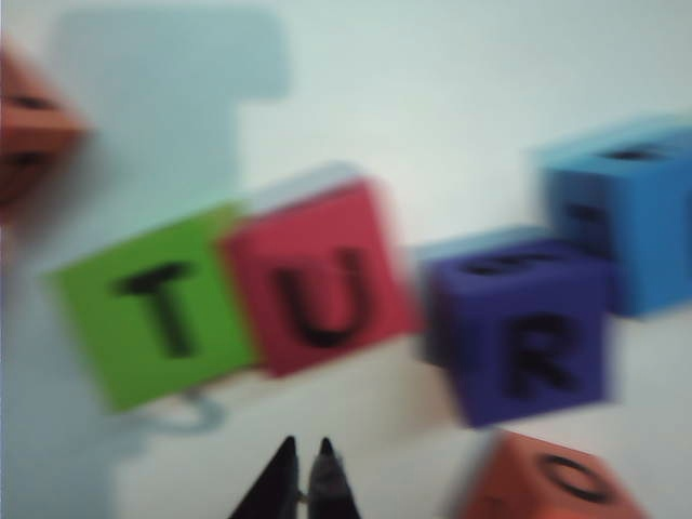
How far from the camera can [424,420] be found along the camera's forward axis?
21.9 cm

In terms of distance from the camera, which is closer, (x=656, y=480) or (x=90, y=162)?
(x=90, y=162)

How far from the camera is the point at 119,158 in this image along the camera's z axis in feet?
0.615

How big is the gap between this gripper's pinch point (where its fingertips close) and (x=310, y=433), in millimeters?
130

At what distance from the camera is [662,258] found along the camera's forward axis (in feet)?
0.497

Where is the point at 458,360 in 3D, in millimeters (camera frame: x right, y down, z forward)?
(33, 32, 157)

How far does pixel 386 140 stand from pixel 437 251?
4.9 cm

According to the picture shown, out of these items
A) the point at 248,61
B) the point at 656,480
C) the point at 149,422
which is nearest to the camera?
the point at 248,61

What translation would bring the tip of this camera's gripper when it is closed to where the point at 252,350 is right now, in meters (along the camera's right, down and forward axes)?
(-0.023, -0.010, 0.059)

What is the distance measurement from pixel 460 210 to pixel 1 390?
0.205m

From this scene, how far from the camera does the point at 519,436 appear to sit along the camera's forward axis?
8.73 inches

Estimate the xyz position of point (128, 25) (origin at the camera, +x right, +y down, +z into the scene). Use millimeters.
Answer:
(-81, -84, 177)

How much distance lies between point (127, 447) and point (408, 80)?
0.193 m

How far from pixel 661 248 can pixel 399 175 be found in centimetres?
9.2

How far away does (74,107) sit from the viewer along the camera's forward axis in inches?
7.19

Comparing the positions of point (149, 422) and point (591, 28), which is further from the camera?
point (149, 422)

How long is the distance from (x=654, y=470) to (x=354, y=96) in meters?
0.220

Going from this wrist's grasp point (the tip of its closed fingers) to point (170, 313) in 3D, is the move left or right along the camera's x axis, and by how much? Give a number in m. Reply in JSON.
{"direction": "left", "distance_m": 0.047}

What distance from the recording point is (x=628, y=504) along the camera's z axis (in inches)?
7.95

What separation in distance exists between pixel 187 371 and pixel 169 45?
0.381 feet

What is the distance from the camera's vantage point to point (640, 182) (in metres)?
0.146

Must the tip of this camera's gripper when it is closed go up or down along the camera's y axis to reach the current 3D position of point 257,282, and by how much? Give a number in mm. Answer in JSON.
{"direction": "up", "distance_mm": 31}

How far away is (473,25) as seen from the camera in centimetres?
18.0

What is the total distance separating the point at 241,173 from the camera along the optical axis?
0.623ft

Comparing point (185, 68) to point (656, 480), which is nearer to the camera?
point (185, 68)

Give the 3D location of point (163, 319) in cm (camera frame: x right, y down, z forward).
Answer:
(-5.9, 1.8, 15.1)

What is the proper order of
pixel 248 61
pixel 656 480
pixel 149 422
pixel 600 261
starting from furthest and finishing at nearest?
pixel 656 480
pixel 149 422
pixel 248 61
pixel 600 261
